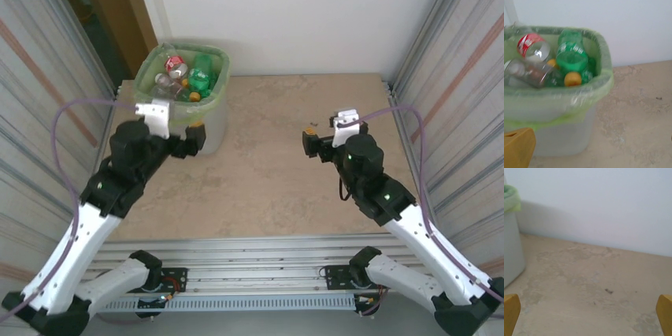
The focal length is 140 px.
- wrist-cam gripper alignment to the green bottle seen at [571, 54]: Left 60 mm, up 2 mm
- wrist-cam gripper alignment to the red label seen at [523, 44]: Left 165 mm, up 17 mm
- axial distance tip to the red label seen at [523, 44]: 223 mm
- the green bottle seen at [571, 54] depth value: 269 mm
